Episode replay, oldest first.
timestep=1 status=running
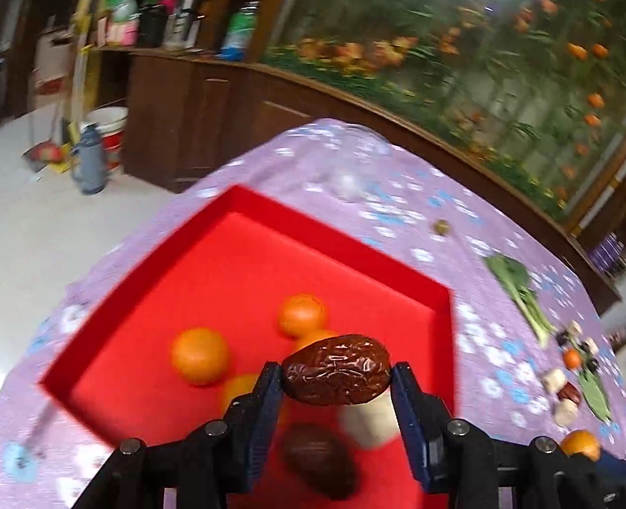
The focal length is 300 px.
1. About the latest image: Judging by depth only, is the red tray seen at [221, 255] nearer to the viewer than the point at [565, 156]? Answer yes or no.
yes
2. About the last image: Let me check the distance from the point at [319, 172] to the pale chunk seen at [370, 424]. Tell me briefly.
Approximately 35.2 cm.
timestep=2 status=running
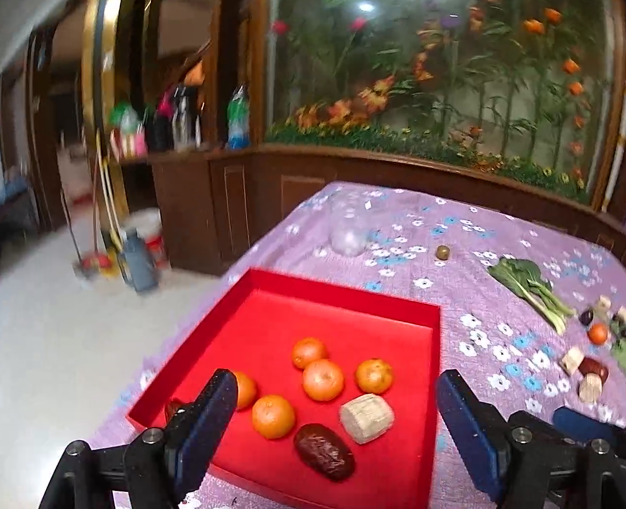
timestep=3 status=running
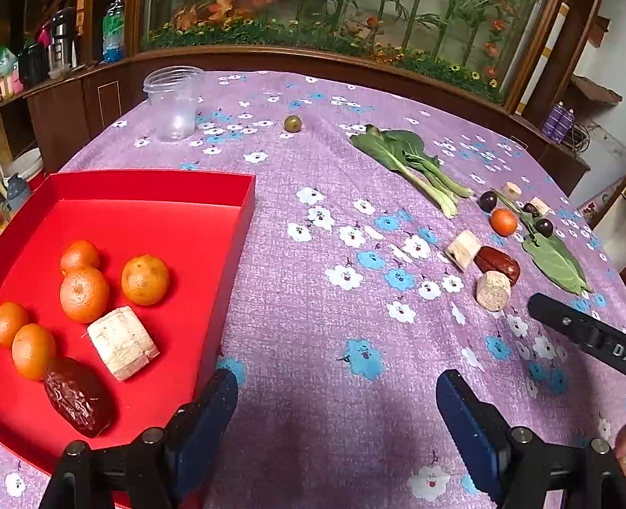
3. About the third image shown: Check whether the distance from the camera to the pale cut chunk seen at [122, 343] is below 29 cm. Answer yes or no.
yes
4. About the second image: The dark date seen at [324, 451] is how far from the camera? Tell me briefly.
I'd say 17.6 cm.
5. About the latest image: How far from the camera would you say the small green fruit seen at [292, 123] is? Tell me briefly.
Close to 37.3 cm.
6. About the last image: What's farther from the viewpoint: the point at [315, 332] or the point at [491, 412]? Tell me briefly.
I'd go with the point at [315, 332].
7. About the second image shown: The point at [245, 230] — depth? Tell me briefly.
166.7 cm or so.
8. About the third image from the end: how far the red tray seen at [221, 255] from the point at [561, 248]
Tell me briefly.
About 171.3 cm, straight-line.
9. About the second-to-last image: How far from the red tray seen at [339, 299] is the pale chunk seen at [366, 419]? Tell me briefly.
Best guess: 16.7 cm.
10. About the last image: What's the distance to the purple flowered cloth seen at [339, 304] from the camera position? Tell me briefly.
20.3 cm from the camera.
